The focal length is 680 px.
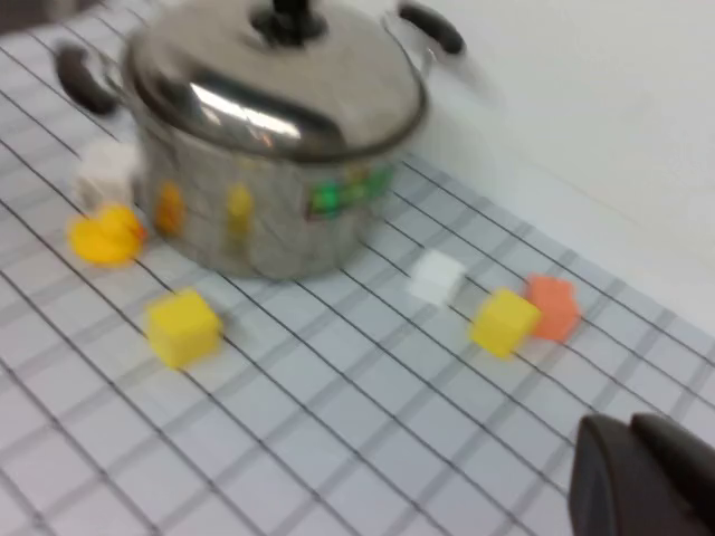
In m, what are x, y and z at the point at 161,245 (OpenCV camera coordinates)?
(-0.156, -0.030, 0.547)

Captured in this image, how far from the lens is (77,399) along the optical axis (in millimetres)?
440

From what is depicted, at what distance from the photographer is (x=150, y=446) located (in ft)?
1.40

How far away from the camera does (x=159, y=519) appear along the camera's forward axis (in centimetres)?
39.6

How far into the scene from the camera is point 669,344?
0.57 meters

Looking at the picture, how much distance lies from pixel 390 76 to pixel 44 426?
0.33 m

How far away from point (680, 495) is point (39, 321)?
1.533ft

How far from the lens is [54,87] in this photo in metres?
0.68

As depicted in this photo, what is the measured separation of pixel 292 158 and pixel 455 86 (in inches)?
10.16

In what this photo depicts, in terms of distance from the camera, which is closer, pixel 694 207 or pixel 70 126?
pixel 694 207

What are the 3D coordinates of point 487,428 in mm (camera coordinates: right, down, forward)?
(93, 102, 477)

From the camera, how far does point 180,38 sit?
448 mm

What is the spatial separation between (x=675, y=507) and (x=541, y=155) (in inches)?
21.84

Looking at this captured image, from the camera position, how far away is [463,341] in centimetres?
52.8

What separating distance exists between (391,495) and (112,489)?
6.64 inches

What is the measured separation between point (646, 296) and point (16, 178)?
555mm

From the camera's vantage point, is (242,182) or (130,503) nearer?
(130,503)

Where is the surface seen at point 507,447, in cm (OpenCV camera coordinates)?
(10.5, 11.4, 46.9)

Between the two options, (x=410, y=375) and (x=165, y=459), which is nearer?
(x=165, y=459)

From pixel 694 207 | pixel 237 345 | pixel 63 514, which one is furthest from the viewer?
pixel 694 207

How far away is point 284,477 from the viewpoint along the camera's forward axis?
426 millimetres

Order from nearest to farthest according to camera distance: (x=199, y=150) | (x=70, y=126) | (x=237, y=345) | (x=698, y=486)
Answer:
(x=698, y=486)
(x=199, y=150)
(x=237, y=345)
(x=70, y=126)

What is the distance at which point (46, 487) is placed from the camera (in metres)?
0.40
